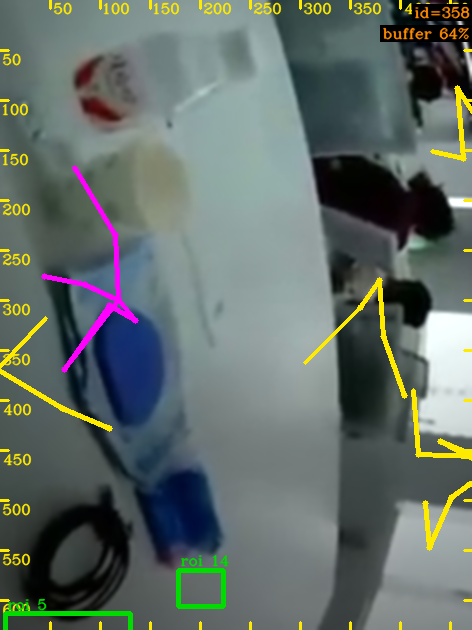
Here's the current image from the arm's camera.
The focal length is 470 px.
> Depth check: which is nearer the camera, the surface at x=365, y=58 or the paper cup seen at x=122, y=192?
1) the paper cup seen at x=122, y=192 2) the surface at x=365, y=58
1) the paper cup seen at x=122, y=192
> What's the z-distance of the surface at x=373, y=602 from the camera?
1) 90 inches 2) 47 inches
1) 90 inches
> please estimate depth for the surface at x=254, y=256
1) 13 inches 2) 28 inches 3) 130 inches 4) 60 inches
2) 28 inches
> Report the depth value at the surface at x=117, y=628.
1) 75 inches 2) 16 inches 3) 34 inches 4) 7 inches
2) 16 inches
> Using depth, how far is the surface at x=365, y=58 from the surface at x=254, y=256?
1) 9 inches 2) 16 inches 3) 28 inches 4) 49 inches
3) 28 inches
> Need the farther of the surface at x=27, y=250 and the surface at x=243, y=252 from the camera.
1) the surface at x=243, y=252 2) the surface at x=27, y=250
1) the surface at x=243, y=252
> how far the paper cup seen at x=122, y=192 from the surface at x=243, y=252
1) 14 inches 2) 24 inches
1) 14 inches
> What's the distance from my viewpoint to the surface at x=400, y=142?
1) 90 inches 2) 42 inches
2) 42 inches
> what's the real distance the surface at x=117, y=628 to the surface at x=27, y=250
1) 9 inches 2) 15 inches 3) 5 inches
2) 15 inches
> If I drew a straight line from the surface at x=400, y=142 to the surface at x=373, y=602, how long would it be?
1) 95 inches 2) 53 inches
1) 95 inches
